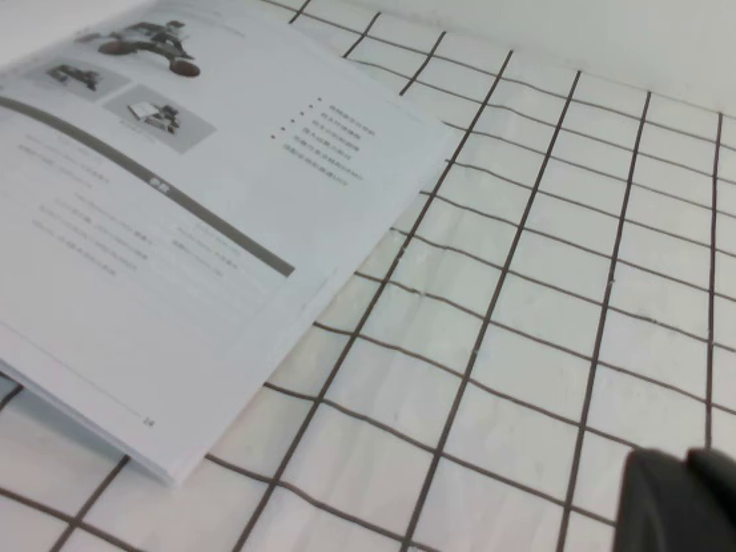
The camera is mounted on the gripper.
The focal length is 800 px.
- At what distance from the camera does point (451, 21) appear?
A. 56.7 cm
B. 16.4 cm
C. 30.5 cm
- A
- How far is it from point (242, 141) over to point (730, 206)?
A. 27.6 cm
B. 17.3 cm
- A
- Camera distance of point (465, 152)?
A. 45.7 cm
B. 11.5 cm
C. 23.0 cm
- A
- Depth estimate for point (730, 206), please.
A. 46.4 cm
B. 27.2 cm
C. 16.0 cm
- A
